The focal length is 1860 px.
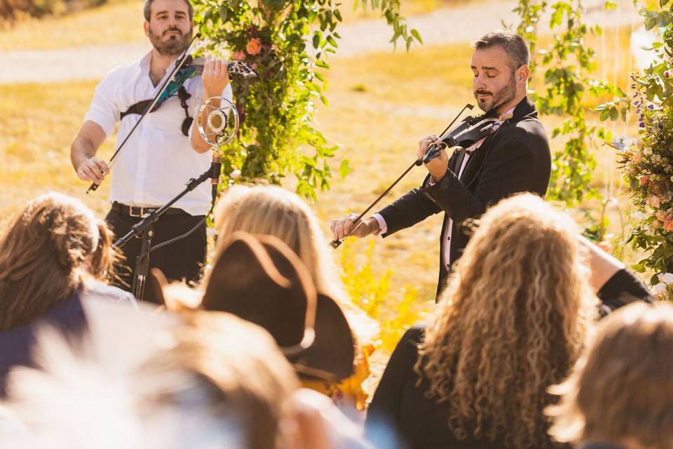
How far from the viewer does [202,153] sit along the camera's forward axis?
8.58 m

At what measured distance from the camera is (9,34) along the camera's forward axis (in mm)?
48750

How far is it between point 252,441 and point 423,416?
1.85m

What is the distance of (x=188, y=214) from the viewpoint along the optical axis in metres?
8.84

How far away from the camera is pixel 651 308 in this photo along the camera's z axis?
3.77m

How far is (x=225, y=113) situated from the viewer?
8.03 meters

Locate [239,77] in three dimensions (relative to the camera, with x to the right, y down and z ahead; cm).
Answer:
(-49, -75, 945)

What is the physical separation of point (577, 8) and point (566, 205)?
53.3 inches

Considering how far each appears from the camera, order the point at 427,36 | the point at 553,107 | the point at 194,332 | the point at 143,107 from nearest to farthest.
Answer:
the point at 194,332 < the point at 143,107 < the point at 553,107 < the point at 427,36

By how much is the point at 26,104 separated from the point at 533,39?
19.9 meters

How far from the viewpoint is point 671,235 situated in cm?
855

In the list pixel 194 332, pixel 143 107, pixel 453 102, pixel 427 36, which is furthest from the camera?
pixel 427 36

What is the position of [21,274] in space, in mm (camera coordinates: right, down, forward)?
(-884, 141, 5211)

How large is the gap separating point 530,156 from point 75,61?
36.5 meters

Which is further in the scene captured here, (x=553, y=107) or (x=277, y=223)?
(x=553, y=107)

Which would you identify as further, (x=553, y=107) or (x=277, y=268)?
(x=553, y=107)

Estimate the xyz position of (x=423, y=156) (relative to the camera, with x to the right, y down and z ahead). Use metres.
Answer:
(0.33, -0.26, 7.09)

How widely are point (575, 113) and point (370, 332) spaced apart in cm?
731

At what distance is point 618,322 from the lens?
3701 mm

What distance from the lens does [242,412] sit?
2838 mm

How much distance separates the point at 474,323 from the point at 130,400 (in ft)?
5.94

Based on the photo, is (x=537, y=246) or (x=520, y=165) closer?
(x=537, y=246)

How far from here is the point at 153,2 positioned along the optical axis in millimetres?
8742
